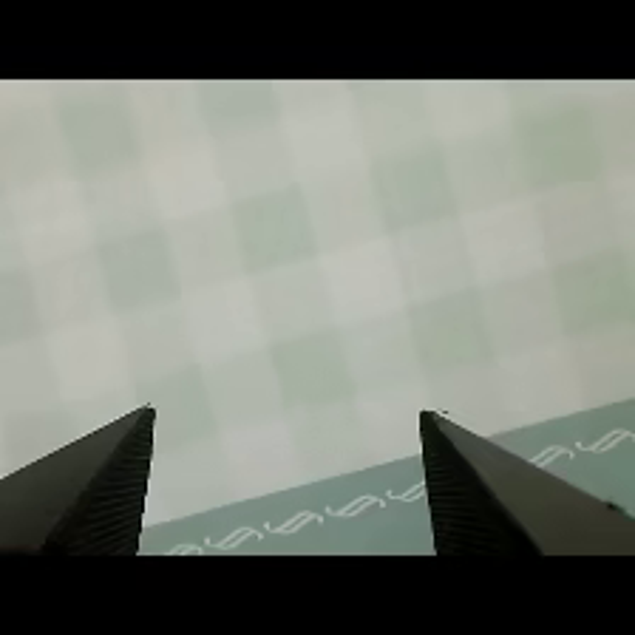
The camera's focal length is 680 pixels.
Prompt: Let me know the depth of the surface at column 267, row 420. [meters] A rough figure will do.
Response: 0.37 meters

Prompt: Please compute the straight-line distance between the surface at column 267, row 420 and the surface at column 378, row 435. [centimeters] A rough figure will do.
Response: 6 centimeters

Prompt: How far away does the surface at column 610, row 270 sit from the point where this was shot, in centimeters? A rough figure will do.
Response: 35 centimeters

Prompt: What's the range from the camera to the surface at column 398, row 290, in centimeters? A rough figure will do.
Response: 36 centimeters

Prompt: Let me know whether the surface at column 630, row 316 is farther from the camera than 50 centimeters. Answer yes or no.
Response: No

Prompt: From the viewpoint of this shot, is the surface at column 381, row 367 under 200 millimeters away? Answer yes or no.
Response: No

